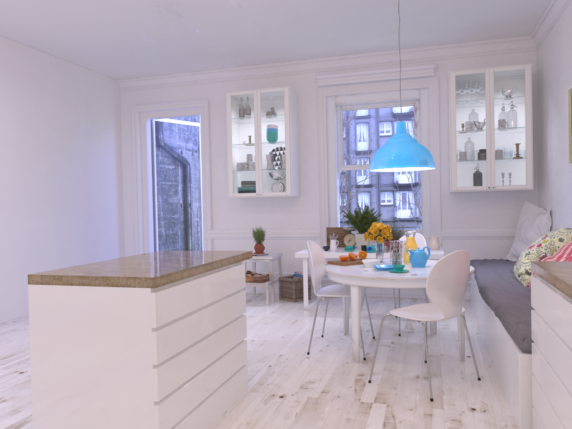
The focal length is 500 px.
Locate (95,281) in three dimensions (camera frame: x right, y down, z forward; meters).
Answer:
(-0.83, 0.29, 2.15)

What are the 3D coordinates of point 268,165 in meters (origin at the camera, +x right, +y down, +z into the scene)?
(-0.21, -0.60, 5.98)

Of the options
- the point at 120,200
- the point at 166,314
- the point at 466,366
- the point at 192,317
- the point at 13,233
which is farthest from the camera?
the point at 120,200

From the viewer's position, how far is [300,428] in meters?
2.51

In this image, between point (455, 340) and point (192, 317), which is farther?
point (455, 340)

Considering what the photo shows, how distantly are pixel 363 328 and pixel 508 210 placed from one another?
2378mm

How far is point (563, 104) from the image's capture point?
14.5 ft

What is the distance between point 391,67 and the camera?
19.4 feet

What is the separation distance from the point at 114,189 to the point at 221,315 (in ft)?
15.4

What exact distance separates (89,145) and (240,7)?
2.98 meters

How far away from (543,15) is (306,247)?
3561mm

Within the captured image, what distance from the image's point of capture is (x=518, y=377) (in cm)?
244

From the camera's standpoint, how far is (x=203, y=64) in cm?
626

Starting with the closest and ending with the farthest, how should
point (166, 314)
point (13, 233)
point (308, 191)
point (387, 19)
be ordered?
point (166, 314), point (387, 19), point (13, 233), point (308, 191)

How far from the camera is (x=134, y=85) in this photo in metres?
6.91

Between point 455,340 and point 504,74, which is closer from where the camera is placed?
point 455,340

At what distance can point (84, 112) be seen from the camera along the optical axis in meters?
6.27

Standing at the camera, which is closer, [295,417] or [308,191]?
[295,417]

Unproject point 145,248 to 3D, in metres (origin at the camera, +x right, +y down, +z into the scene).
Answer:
(-1.98, 0.48, 7.00)

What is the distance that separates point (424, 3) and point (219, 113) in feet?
9.98

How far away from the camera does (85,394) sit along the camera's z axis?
7.14 ft

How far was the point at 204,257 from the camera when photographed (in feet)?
9.25

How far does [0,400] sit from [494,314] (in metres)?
3.17
